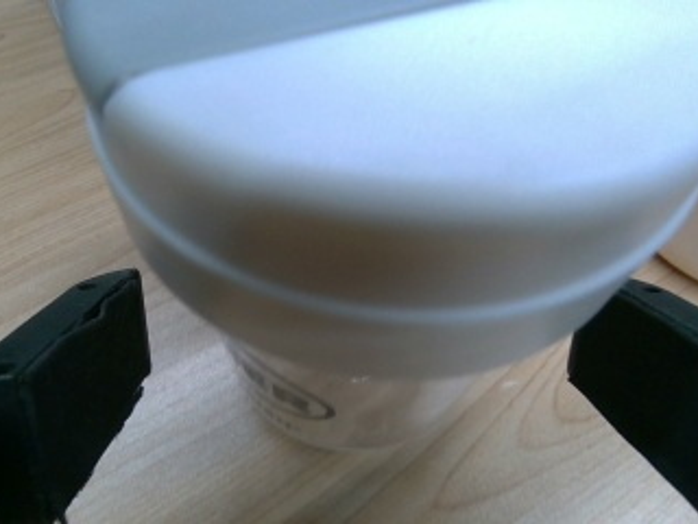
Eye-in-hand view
The surface at [592, 348] is it farther from camera than the surface at [219, 367]? Return a boolean. Answer: false
Tell me the distance from the viewpoint to the surface at [596, 498]. (Unit: m) Just the number. Answer: 0.136
Give the depth of the surface at [142, 269] relative to the camera. (Unit: m) Just the number. Answer: 0.162
